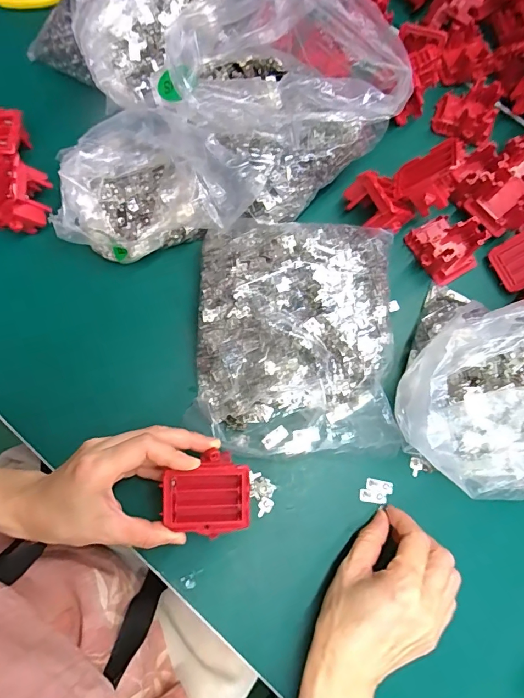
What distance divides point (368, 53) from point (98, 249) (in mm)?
282

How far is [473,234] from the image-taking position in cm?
42.1

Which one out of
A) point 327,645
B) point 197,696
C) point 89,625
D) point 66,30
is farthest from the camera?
point 66,30

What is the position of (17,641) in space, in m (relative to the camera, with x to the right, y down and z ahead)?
(-0.152, 0.183, 0.266)

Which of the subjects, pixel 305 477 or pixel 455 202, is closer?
pixel 305 477

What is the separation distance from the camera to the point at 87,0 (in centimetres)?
39.3

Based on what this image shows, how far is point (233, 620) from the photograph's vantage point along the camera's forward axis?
1.135ft

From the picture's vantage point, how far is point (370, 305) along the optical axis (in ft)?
1.247

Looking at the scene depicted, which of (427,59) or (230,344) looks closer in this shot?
(230,344)

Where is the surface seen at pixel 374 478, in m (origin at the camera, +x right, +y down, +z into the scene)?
(0.100, 0.115, 0.378)

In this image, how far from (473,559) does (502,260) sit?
0.299 m

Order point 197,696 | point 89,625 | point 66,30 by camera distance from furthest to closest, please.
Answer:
1. point 66,30
2. point 197,696
3. point 89,625

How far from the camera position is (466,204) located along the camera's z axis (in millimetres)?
437

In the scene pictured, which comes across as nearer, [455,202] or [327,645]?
[327,645]

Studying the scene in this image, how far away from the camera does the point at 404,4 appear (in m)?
0.527

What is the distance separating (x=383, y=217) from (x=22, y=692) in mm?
446

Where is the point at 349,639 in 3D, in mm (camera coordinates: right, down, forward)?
(60, 200, 293)

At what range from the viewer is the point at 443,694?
1.245ft

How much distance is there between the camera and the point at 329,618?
12.05 inches

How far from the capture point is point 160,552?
0.349 m

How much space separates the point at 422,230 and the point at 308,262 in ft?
0.467

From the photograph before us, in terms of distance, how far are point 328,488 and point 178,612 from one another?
0.665ft

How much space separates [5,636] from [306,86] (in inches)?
17.03
